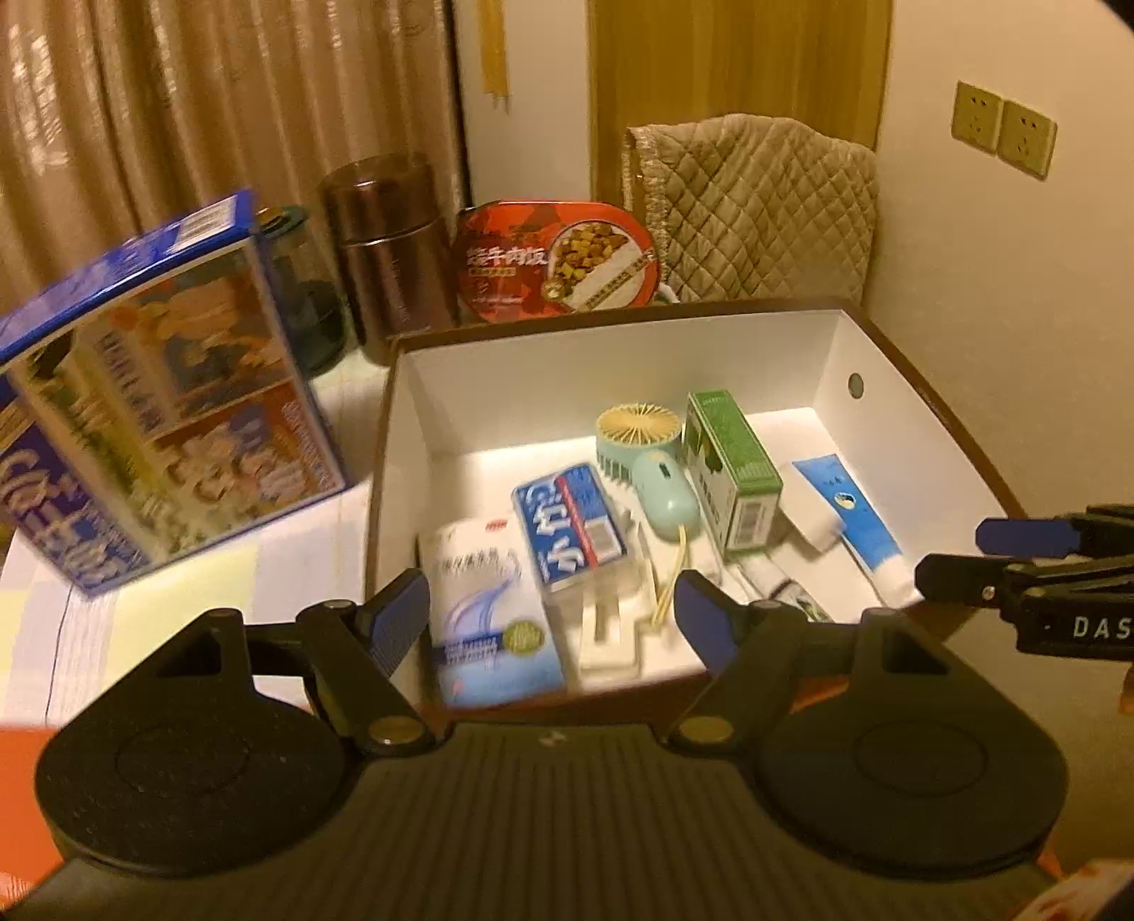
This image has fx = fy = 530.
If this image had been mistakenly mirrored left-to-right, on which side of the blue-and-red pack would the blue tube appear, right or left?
Left.

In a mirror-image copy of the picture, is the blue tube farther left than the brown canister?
Yes.

